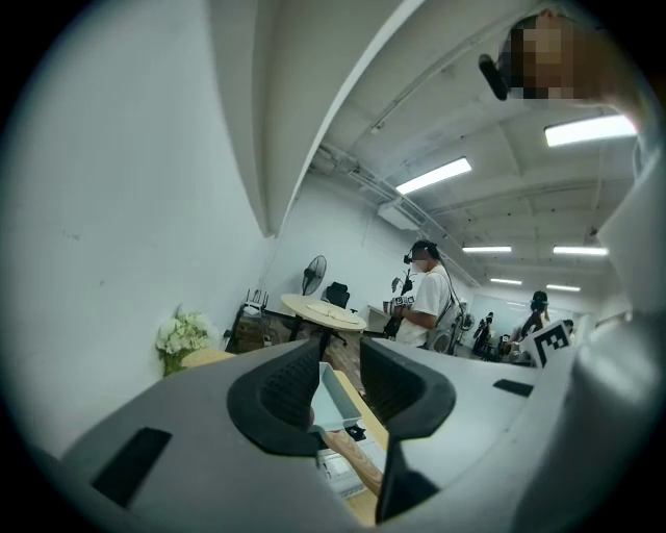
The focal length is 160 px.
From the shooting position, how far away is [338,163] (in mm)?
2401

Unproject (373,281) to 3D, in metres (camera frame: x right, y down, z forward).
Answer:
(0.909, 0.395, 3.644)

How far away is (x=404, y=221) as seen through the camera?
324.2cm

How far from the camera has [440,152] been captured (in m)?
1.74

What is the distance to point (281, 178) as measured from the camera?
631mm

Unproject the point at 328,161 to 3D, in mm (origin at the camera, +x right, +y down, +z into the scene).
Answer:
(-111, -1802, 2455)

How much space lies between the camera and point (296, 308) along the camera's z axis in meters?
1.34

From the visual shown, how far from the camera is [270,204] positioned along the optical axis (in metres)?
1.03

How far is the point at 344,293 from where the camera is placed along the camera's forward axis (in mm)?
3110

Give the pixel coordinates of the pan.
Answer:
[335, 401]

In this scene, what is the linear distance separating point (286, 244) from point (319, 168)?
1590 mm

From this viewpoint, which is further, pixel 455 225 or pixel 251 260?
pixel 455 225

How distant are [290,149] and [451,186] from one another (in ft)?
10.38

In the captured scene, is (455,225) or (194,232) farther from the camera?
(455,225)

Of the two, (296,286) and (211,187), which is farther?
(296,286)

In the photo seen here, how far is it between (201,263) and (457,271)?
20.679 feet

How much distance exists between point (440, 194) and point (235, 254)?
11.551ft

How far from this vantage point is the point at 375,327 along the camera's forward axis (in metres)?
3.73
